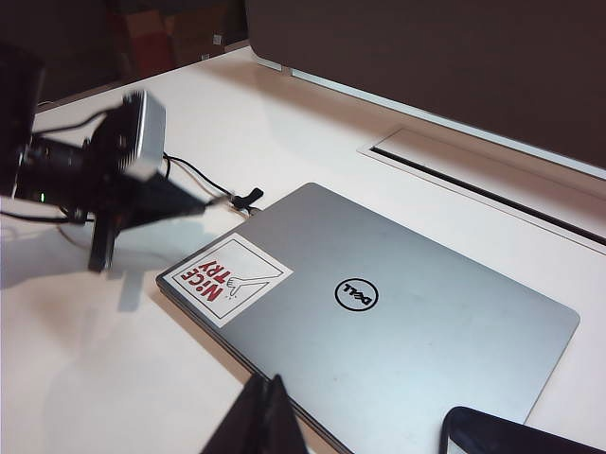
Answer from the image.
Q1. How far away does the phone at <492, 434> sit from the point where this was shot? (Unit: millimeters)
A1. 288 mm

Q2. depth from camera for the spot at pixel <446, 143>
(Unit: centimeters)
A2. 66.4 cm

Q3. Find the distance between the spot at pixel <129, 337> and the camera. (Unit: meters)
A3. 0.389 m

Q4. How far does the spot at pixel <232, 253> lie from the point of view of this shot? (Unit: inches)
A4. 17.5 in

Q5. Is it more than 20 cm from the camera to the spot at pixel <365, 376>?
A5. yes

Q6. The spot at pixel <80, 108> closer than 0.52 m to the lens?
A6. no

